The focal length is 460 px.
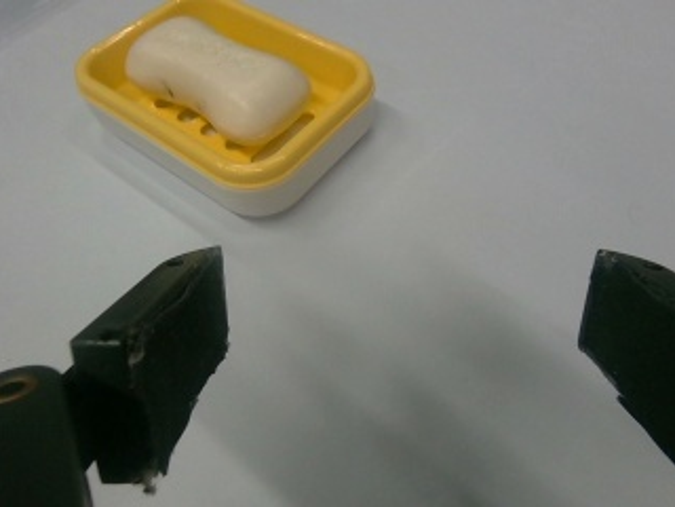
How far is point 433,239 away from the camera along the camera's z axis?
0.207 m

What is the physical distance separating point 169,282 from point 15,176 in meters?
0.212

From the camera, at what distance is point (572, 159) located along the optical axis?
230 mm

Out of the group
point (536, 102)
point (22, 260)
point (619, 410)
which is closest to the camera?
point (619, 410)

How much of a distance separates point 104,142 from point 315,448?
0.192 m

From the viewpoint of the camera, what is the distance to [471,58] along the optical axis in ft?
0.902

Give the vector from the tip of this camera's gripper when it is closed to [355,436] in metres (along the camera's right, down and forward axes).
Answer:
(-0.007, 0.059, 0.053)

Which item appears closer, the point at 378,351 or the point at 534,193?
the point at 378,351

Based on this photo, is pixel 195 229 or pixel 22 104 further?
pixel 22 104

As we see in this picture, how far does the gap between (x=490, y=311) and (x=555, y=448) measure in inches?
2.19

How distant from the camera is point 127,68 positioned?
228 mm

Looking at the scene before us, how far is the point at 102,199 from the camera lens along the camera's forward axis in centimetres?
22.7

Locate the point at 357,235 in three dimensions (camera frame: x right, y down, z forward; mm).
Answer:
(9, -8, 210)

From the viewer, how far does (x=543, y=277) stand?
0.195 m

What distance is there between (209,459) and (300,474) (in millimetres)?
33

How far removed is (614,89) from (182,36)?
237 millimetres

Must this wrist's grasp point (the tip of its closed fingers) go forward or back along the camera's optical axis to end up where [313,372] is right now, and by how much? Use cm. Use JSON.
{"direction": "forward", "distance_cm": 6.6}

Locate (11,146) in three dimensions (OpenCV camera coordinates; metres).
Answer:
(-0.172, -0.056, 0.248)

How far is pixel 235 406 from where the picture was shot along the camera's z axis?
17.2 cm

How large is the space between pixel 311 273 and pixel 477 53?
181mm

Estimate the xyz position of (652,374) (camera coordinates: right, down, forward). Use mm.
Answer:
(52, 20, 72)

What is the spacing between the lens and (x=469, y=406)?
168 mm

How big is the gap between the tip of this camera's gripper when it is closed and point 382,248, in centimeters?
9.5

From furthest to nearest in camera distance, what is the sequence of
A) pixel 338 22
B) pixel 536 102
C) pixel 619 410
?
pixel 338 22 > pixel 536 102 > pixel 619 410

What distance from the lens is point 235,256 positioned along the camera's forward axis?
0.207 metres

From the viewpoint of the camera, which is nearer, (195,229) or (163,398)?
(163,398)

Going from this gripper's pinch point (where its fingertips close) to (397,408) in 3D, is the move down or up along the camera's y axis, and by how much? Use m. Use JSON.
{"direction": "down", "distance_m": 0.051}
